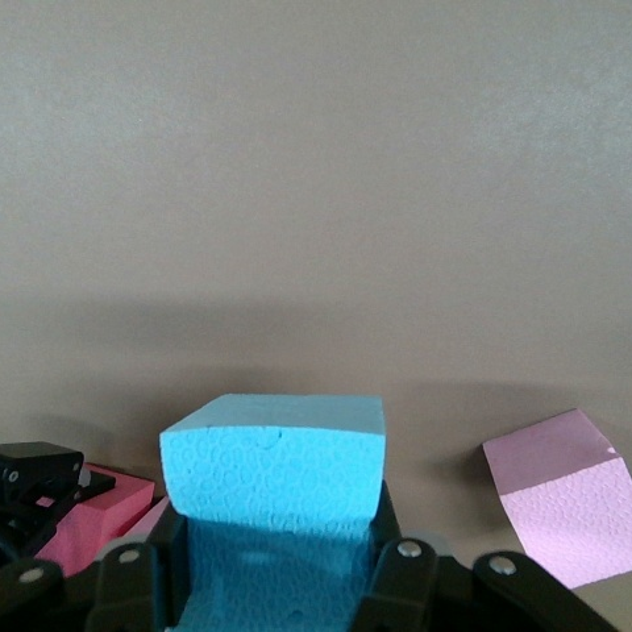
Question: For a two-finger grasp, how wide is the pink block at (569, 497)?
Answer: 0.059 m.

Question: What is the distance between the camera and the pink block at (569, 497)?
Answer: 0.243 m.

